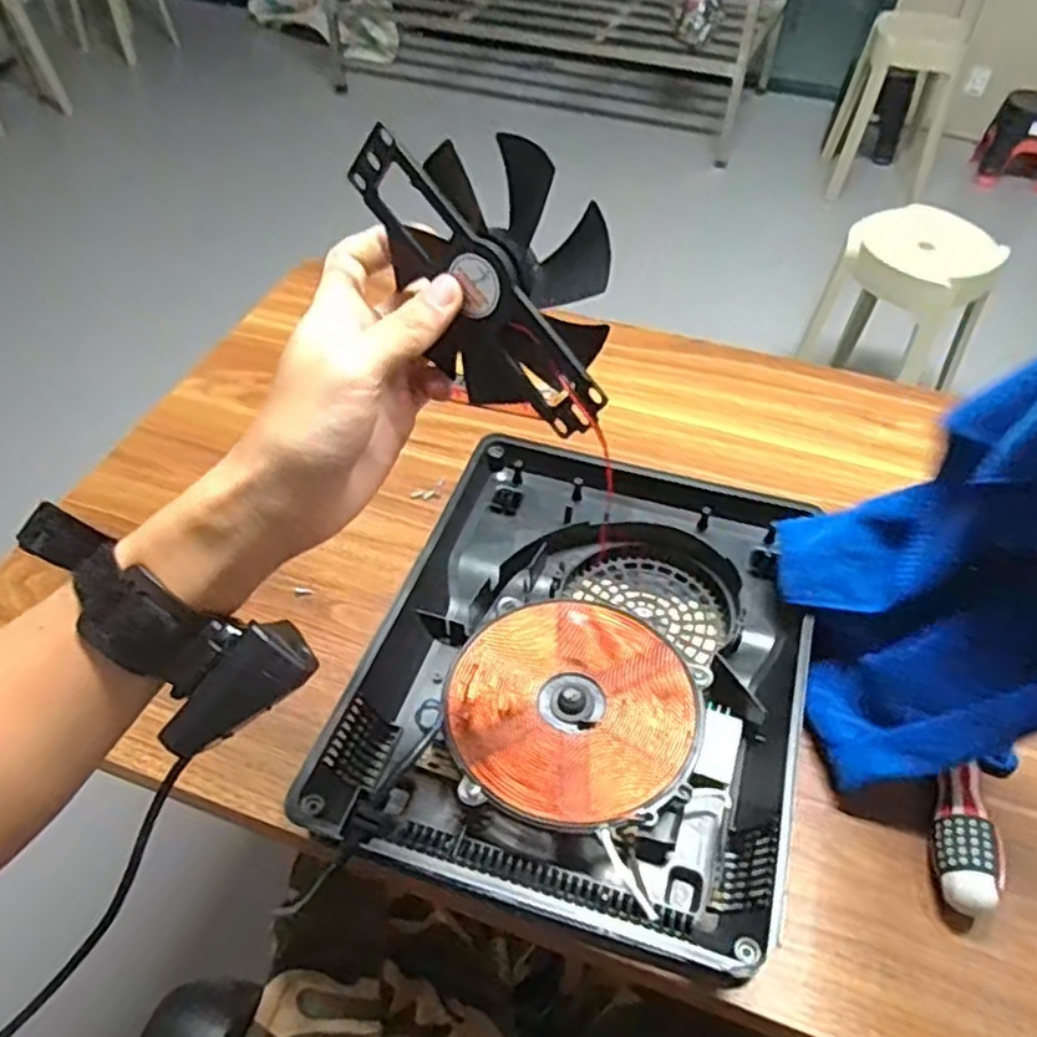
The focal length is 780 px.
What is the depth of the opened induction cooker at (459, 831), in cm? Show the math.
Edges: (298, 772), (779, 932)
Physical size ~ 34.1 cm
Apparent size = sqrt((779 - 298)**2 + (932 - 772)**2) = 507 px
Distance = focal length * physical size / apparent size = 780 * 34.1 / 507 = 52.5 cm
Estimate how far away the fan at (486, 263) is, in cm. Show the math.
Edges: (450, 141), (579, 434)
Physical size ~ 13.2 cm
Apparent size = sqrt((579 - 450)**2 + (434 - 141)**2) = 320 px
Distance = focal length * physical size / apparent size = 780 * 13.2 / 320 = 32.2 cm
